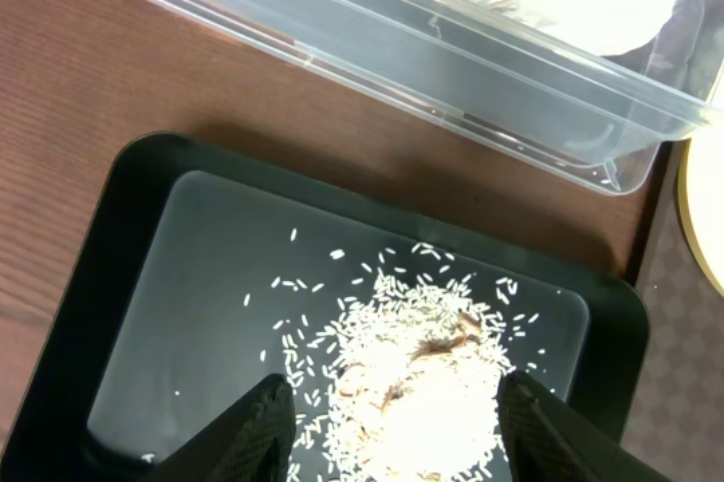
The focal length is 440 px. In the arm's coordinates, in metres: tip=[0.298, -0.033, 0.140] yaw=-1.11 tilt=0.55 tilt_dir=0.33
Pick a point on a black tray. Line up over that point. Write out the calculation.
Black tray: at (161, 283)
Where the gripper would land: (368, 325)
Offset right in the picture ≈ -0.113 m
Offset up in the picture ≈ 0.022 m
Picture right, in the arm's axes = (cos(yaw), sin(yaw)) = (cos(-1.11), sin(-1.11)) = (0.445, -0.896)
Picture up, in the arm's axes = (-sin(yaw), cos(yaw)) = (0.896, 0.445)
Move = offset right × picture right + offset up × picture up = -0.113 × (0.445, -0.896) + 0.022 × (0.896, 0.445) = (-0.031, 0.111) m
Target = tip + move = (0.298, -0.033) + (-0.031, 0.111) = (0.267, 0.078) m
Distance to move = √((-0.031)² + 0.111²) = 0.115 m
Lined up to begin with (within 0.02 m)? 0.115 ≥ 0.02, so no
